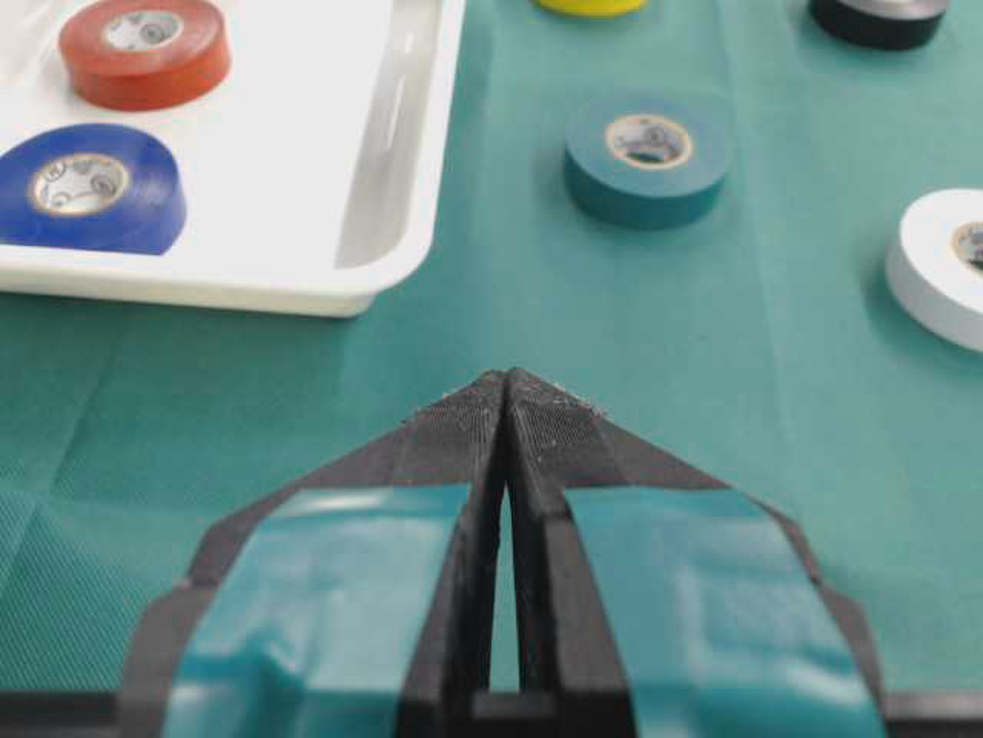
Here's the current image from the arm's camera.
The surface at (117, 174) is 1.7cm above the table.
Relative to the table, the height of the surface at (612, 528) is 18.4cm.
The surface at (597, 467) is 17.2cm above the table.
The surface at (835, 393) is 0.0cm above the table.
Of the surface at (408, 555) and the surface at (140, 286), the surface at (140, 286) is lower.
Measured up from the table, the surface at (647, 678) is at 19.0cm.
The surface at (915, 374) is 0.0cm above the table.
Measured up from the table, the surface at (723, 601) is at 18.8cm.
